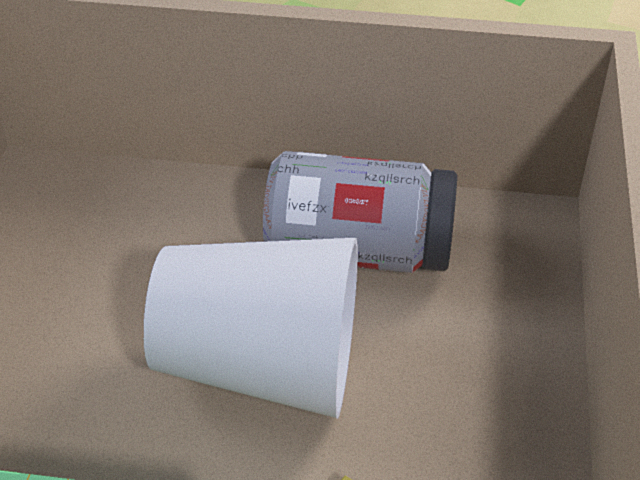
Question: Is the cup @ column 256, row 318 at a shallower depth than the jar @ column 364, row 208?
Answer: Yes

Question: How far would I have to move to get from the cup @ column 256, row 318 to the jar @ column 364, row 208 in a straight line?
Answer: Roughly 11.4 cm

Question: How far into the scene is pixel column 370, row 188, counting from the camera?
Answer: Roughly 59.5 cm

Question: What is the depth value of pixel column 269, row 122?
Answer: Roughly 67.3 cm

Question: Distance, pixel column 229, row 182 to pixel column 236, row 382?
Answer: Roughly 19.8 cm

Question: Distance between pixel column 166, row 235 and pixel column 550, row 364 please
Answer: Roughly 24.1 cm

Question: closer one? pixel column 164, row 254 / pixel column 229, row 182
Answer: Pixel column 164, row 254

